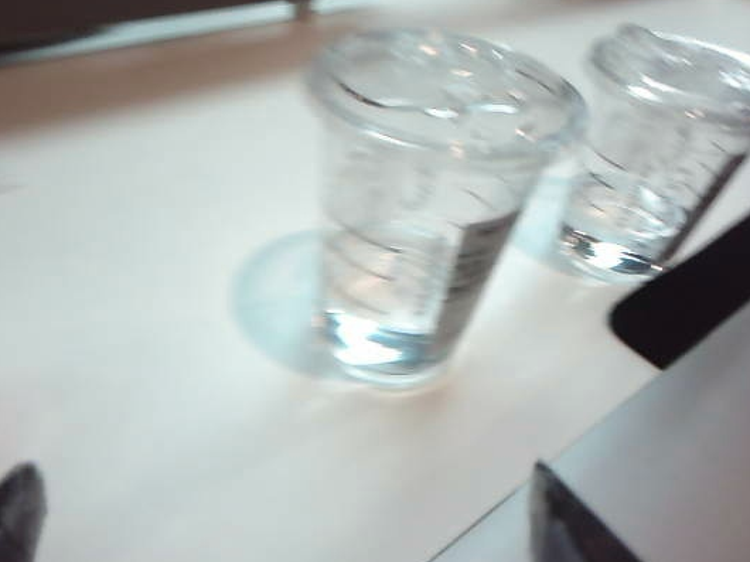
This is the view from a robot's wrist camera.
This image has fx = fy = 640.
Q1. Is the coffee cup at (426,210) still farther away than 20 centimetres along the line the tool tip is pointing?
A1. no

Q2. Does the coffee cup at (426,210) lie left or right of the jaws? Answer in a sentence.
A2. Relative to the end effector, the coffee cup at (426,210) falls on the right.

